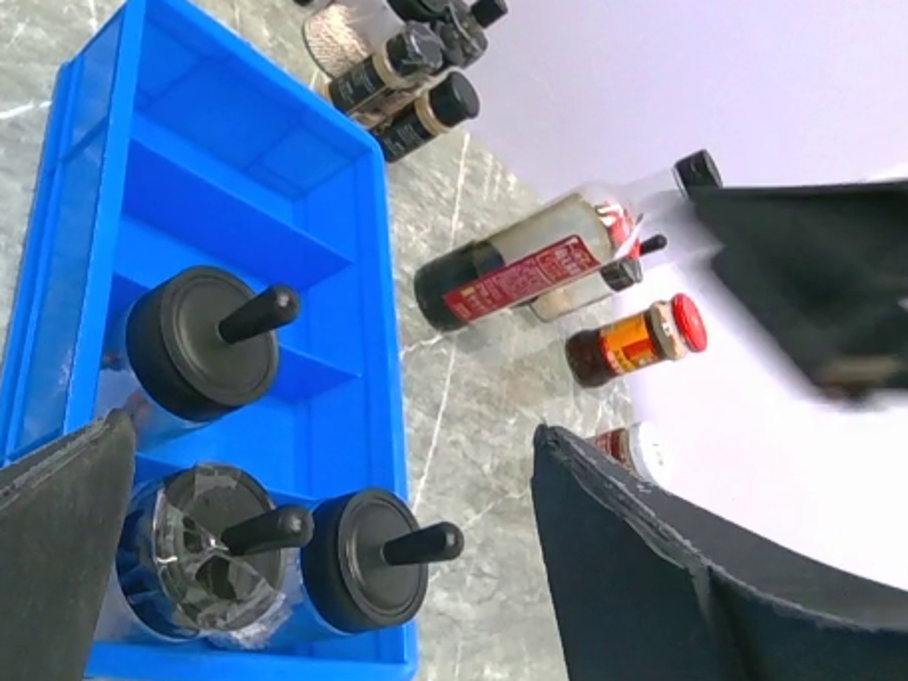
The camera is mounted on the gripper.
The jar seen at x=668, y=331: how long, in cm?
14.7 cm
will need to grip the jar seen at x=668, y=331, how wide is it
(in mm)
57 mm
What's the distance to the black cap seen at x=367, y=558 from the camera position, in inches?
13.4 in
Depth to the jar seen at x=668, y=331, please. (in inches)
31.1 in
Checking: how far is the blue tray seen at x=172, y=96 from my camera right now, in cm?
48.0 cm
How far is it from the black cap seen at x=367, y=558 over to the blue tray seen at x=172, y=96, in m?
0.307 m
